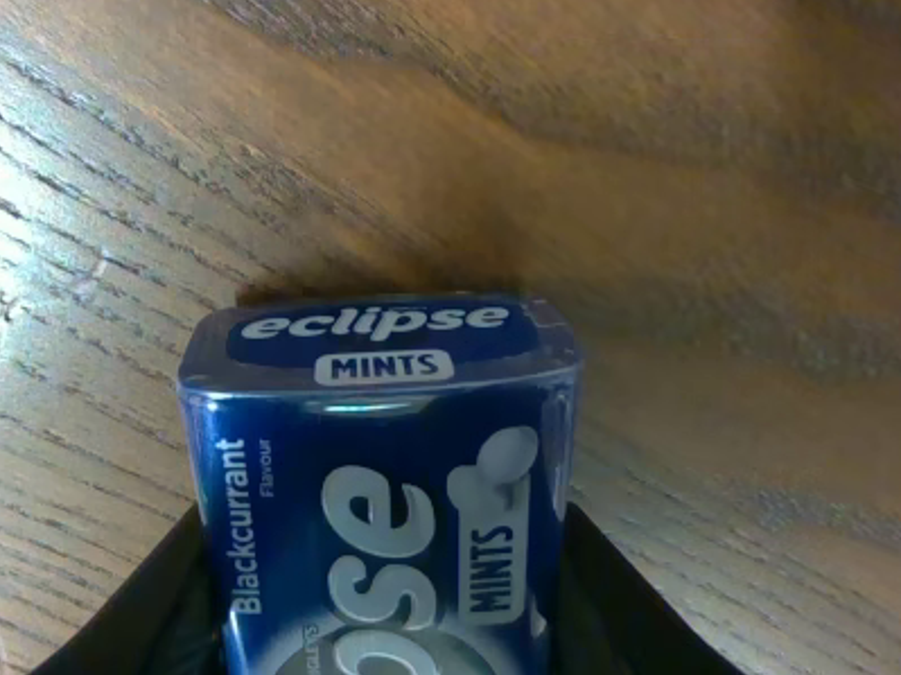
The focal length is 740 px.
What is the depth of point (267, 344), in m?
0.075
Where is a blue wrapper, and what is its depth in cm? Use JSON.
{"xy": [380, 407], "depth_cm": 6.7}
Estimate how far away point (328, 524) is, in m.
0.070
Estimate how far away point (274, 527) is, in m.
0.070
